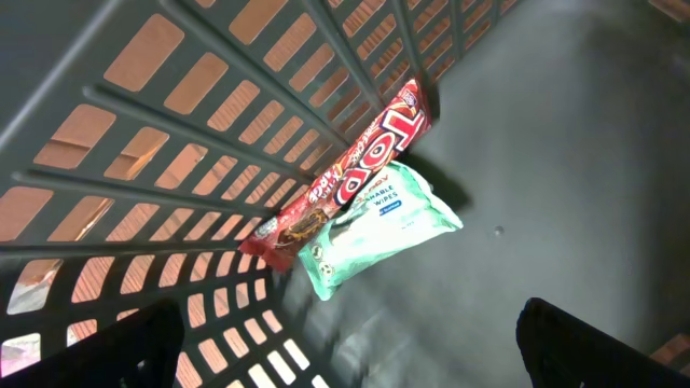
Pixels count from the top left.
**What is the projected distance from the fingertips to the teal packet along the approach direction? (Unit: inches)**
5.8 inches.

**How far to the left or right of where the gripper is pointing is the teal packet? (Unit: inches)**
Right: 1.4 inches.

